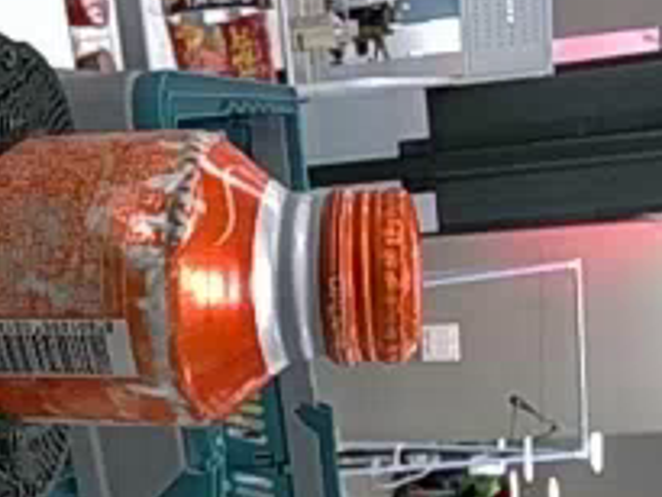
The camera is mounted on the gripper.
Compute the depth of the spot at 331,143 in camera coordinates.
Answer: 2.24 meters
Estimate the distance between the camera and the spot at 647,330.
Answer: 2.23 meters
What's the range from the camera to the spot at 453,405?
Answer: 2.33 meters
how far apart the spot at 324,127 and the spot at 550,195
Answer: 0.90 meters
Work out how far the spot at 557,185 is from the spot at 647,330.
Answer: 0.98 meters
